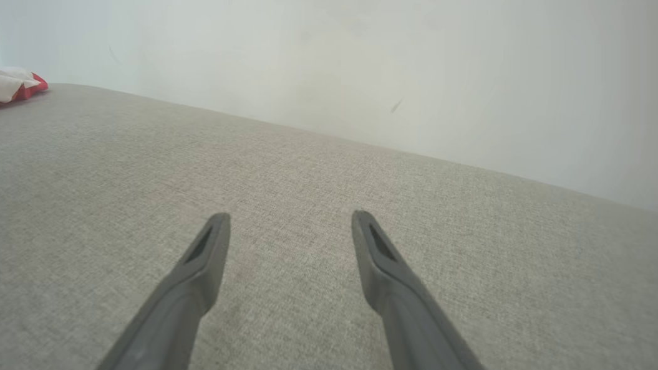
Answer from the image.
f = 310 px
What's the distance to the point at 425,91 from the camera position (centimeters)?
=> 39.9cm
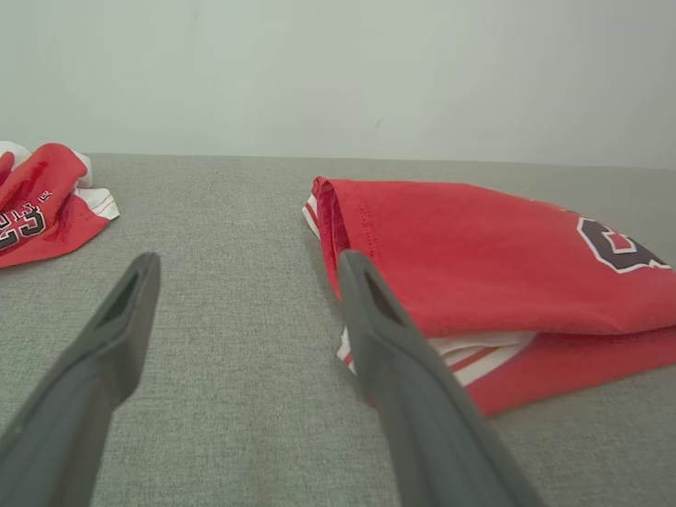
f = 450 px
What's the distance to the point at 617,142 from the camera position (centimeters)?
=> 79.3cm
